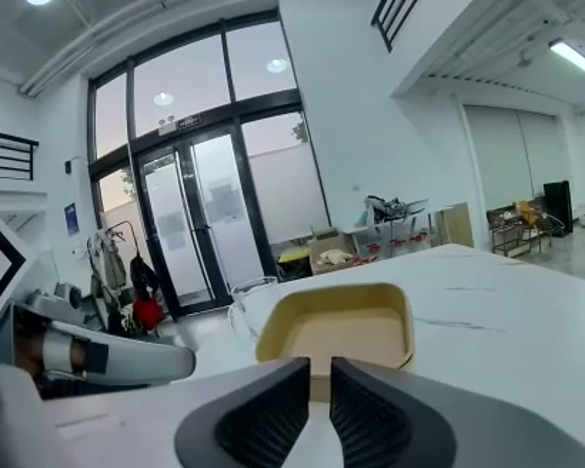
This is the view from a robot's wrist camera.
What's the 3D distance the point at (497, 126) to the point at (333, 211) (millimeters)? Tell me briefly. The Euclidean distance from the point at (497, 126) to the point at (333, 211) measures 3314 mm.
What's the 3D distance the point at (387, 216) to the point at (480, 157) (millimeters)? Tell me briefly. The Euclidean distance from the point at (387, 216) to the point at (480, 157) measures 2317 mm.
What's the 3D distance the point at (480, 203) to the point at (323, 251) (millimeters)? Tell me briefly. The Euclidean distance from the point at (480, 203) to the point at (323, 251) measures 2507 mm.
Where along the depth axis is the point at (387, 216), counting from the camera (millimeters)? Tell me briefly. In camera coordinates, the point at (387, 216) has a depth of 1947 mm.
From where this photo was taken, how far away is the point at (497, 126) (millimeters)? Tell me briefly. The point at (497, 126) has a depth from the camera of 2539 mm.
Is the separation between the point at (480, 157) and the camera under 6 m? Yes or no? yes
